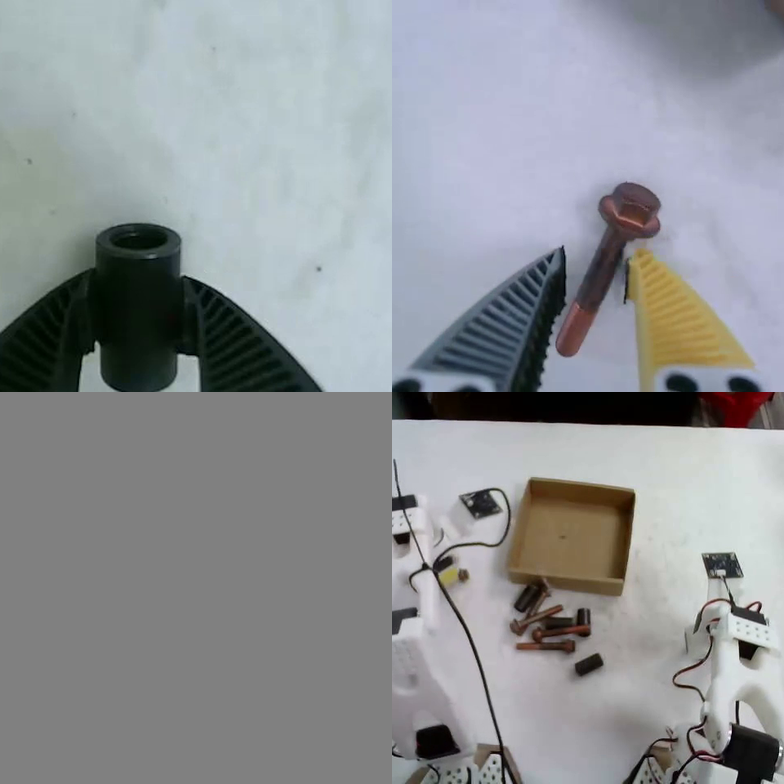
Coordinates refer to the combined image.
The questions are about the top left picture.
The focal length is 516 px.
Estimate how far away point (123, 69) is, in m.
0.112
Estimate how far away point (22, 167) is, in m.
0.117
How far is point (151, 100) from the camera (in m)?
0.114
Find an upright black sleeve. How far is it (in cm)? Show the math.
Pixel: (136, 308)
Endpoints: (90, 309), (183, 309)
Span in the image = 183 − 90 = 93 px
Real span ≈ 2.2 cm
Distance = focal length × real span / span in the image = 516 × 2.2 / 93 = 12.2 cm
